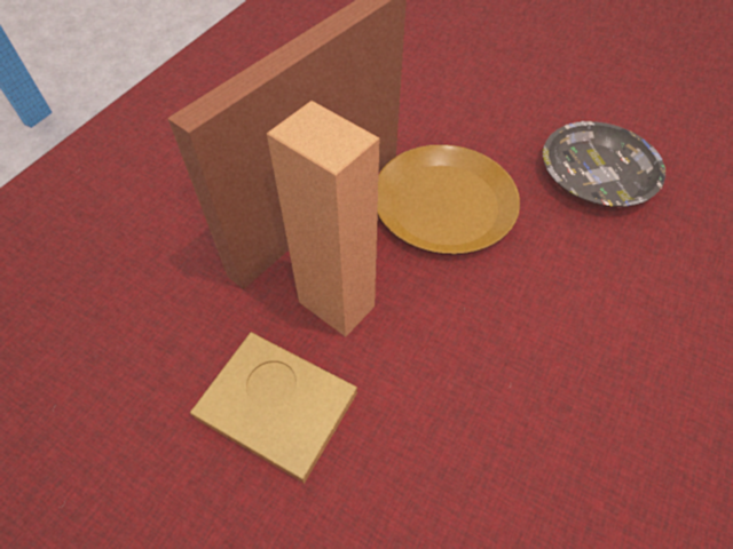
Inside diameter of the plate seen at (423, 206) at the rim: 13.3 cm
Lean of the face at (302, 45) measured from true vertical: 90 degrees
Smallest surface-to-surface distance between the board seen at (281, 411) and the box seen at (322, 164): 3.7 cm
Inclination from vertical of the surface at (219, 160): 0 degrees
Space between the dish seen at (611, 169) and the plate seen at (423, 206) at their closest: 3.5 cm
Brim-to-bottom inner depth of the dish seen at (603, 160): 1.6 cm
